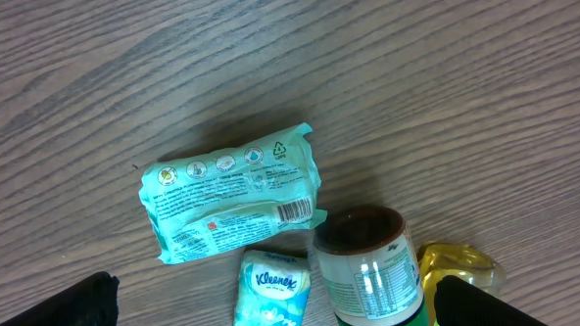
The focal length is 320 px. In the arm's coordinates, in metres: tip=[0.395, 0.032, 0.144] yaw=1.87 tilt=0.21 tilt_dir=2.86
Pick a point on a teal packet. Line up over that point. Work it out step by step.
Teal packet: pixel (229, 196)
Where the gripper would land: (263, 179)
Gap right in the image ≈ -0.023 m
Gap up in the image ≈ -0.012 m
Image right, in the arm's axes = (cos(yaw), sin(yaw)) = (cos(1.87), sin(1.87)) = (-0.295, 0.956)
Image up, in the arm's axes = (-sin(yaw), cos(yaw)) = (-0.956, -0.295)
Move = gap right × image right + gap up × image up = -0.023 × (-0.295, 0.956) + (-0.012) × (-0.956, -0.295) = (0.018, -0.018) m
Target = tip + move = (0.395, 0.032) + (0.018, -0.018) = (0.413, 0.014) m
Length of the move = √(0.018² + (-0.018)²) = 0.025 m
Lined up before moving (within 0.02 m)? 0.025 ≥ 0.02, so no
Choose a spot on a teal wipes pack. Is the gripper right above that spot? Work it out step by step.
Teal wipes pack: pixel (274, 279)
Where the gripper would land: (263, 179)
Gap right in the image ≈ 0.006 m
Gap up in the image ≈ -0.074 m
Image right, in the arm's axes = (cos(yaw), sin(yaw)) = (cos(1.87), sin(1.87)) = (-0.295, 0.956)
Image up, in the arm's axes = (-sin(yaw), cos(yaw)) = (-0.956, -0.295)
Move = gap right × image right + gap up × image up = 0.006 × (-0.295, 0.956) + (-0.074) × (-0.956, -0.295) = (0.069, 0.028) m
Target = tip + move = (0.395, 0.032) + (0.069, 0.028) = (0.464, 0.060) m
Length of the move = √(0.069² + 0.028²) = 0.074 m
Lined up (within 0.02 m)? 0.074 ≥ 0.02, so no
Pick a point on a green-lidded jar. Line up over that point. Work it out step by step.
Green-lidded jar: pixel (362, 243)
Where the gripper would land: (263, 179)
Gap right in the image ≈ 0.060 m
Gap up in the image ≈ -0.034 m
Image right, in the arm's axes = (cos(yaw), sin(yaw)) = (cos(1.87), sin(1.87)) = (-0.295, 0.956)
Image up, in the arm's axes = (-sin(yaw), cos(yaw)) = (-0.956, -0.295)
Move = gap right × image right + gap up × image up = 0.060 × (-0.295, 0.956) + (-0.034) × (-0.956, -0.295) = (0.015, 0.067) m
Target = tip + move = (0.395, 0.032) + (0.015, 0.067) = (0.410, 0.099) m
Length of the move = √(0.015² + 0.067²) = 0.069 m
Lined up before moving (within 0.02 m)? 0.069 ≥ 0.02, so no
